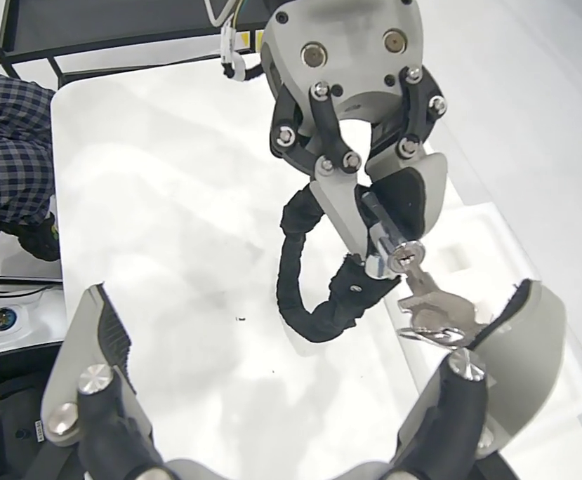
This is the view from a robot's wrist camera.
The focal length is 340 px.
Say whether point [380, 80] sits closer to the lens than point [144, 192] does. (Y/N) Y
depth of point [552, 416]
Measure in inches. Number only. 14.7
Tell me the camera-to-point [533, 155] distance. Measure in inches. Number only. 56.3
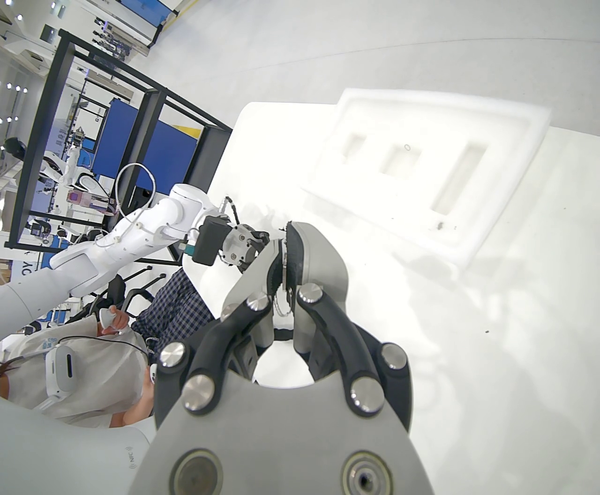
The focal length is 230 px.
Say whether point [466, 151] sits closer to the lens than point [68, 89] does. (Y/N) Y
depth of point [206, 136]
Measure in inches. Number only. 52.4
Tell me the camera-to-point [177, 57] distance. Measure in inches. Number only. 136.9
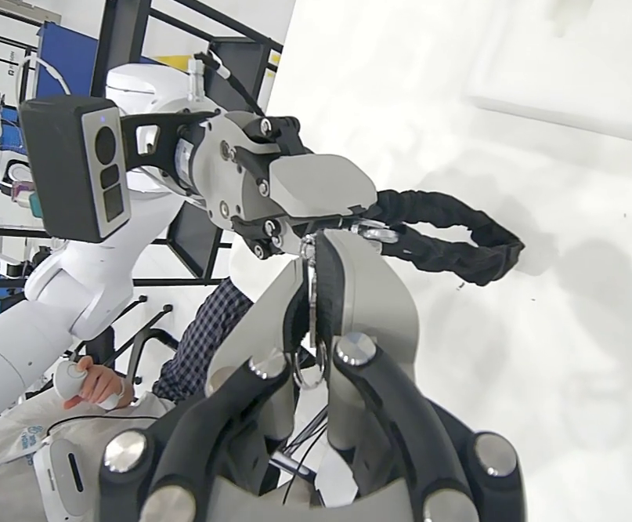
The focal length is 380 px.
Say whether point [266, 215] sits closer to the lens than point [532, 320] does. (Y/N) Y
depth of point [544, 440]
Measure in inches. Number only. 14.3
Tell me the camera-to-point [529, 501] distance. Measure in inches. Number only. 14.6
